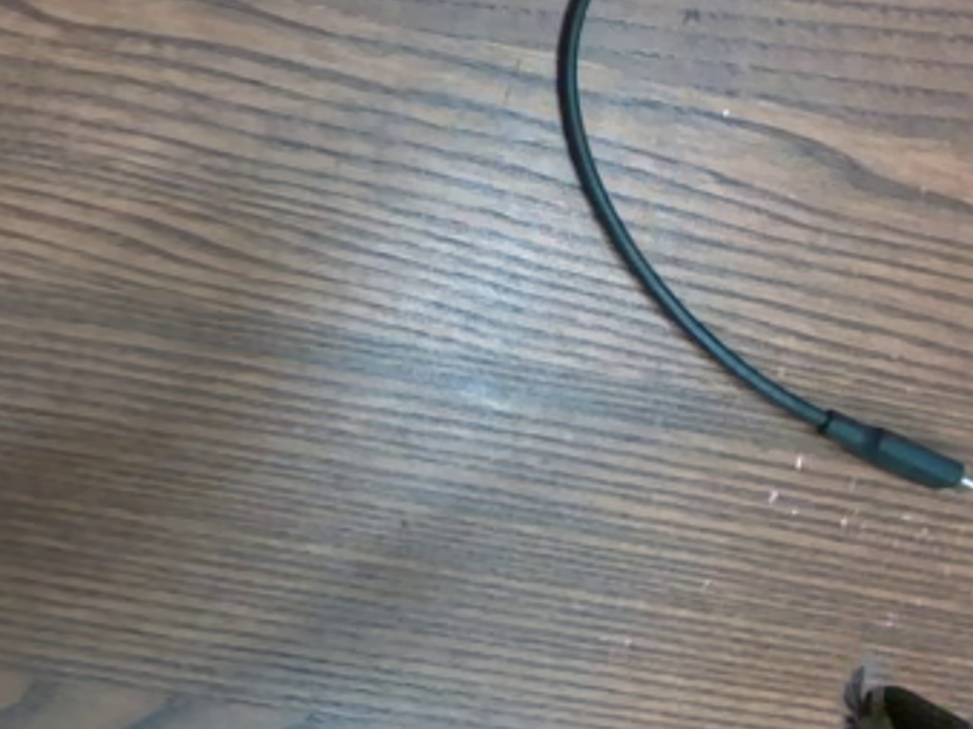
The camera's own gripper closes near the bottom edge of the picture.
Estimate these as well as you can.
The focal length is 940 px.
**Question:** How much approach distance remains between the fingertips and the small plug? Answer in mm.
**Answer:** About 129 mm.

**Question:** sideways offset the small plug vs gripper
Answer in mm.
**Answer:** 118 mm right.

